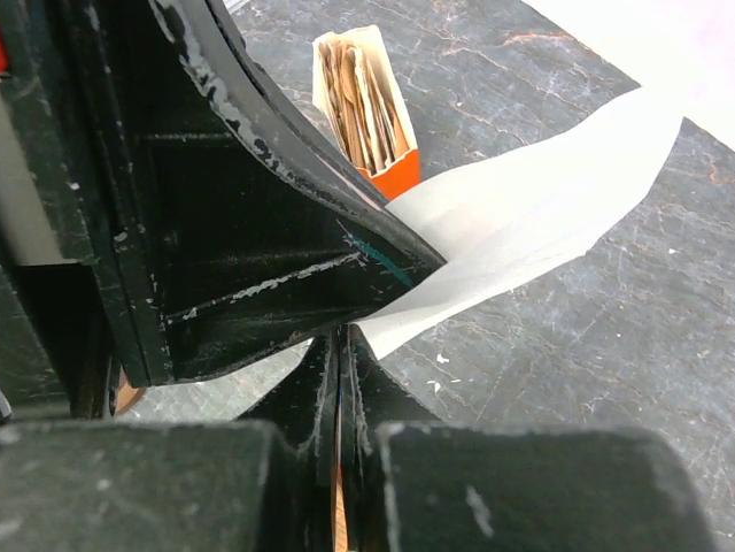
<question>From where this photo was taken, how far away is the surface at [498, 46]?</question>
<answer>564 millimetres</answer>
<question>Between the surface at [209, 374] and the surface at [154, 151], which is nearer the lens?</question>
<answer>The surface at [154, 151]</answer>
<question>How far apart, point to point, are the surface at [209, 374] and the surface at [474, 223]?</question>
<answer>76 millimetres</answer>
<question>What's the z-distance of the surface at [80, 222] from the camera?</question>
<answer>65 millimetres</answer>
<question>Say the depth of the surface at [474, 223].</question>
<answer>130 millimetres</answer>
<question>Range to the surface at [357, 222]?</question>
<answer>109 millimetres</answer>
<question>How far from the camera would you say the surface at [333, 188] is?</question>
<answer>99 millimetres</answer>
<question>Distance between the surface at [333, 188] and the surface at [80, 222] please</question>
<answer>48 millimetres</answer>
